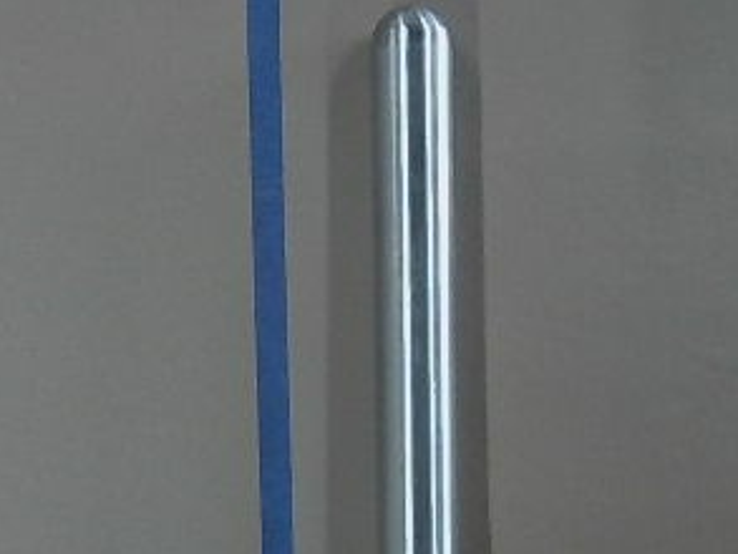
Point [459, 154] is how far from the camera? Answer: 14 inches
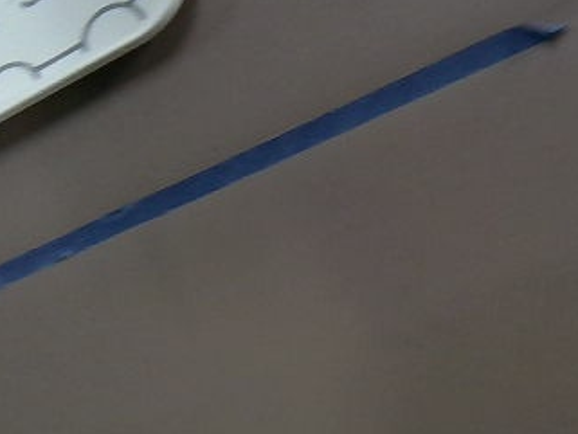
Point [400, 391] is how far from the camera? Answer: 13 inches
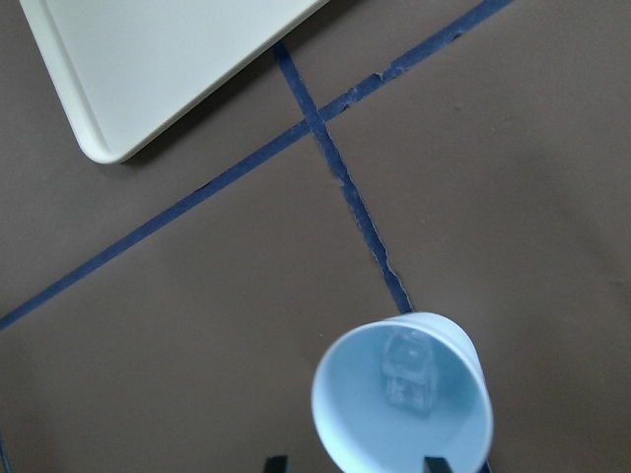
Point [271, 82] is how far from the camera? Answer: 12 inches
